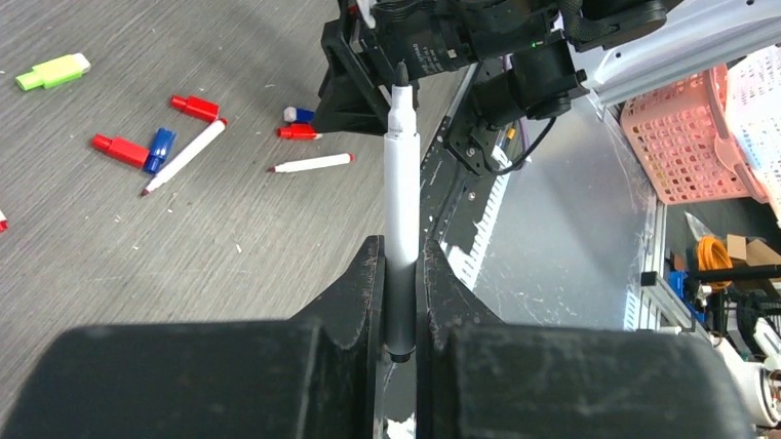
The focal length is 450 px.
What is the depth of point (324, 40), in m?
0.29
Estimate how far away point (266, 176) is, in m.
0.38
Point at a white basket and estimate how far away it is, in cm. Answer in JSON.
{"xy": [776, 116], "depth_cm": 70.1}
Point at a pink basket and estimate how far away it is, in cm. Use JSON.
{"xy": [673, 123], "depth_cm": 80.4}
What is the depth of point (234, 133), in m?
0.37
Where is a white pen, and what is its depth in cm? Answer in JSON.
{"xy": [213, 130], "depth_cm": 35.0}
